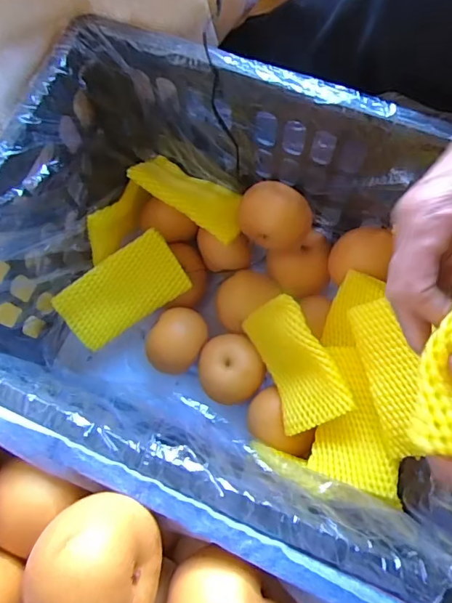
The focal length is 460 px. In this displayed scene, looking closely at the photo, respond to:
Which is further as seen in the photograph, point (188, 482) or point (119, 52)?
point (119, 52)

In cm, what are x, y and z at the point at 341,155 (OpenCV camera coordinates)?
(11.4, -14.4, 45.6)

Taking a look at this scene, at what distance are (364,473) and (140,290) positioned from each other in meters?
0.315

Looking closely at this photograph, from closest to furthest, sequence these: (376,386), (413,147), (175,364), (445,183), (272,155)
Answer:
(445,183) < (413,147) < (376,386) < (272,155) < (175,364)

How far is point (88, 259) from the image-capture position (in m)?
0.560

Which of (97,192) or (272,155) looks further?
(97,192)

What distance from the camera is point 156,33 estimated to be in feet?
1.385

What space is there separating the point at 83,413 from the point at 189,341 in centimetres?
22.1

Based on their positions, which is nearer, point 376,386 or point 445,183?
point 445,183

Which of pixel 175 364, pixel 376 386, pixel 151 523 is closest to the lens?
pixel 151 523

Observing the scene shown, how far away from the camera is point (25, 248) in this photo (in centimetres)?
44.8

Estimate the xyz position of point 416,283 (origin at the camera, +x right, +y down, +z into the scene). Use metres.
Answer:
(0.102, -0.010, 0.248)

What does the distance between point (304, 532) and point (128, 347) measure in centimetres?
37.0

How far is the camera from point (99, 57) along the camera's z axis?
0.437 meters

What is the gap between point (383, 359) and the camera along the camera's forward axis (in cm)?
44.8

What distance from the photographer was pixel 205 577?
0.312 metres

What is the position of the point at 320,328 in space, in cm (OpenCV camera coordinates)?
(11.1, 3.2, 54.1)

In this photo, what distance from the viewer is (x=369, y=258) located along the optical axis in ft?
1.675

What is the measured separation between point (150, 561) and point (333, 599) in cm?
12.1

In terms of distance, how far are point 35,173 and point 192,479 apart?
1.025ft

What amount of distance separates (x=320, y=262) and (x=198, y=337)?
175 mm

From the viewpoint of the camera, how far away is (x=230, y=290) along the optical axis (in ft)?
1.843

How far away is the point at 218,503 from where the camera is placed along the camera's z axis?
0.317m
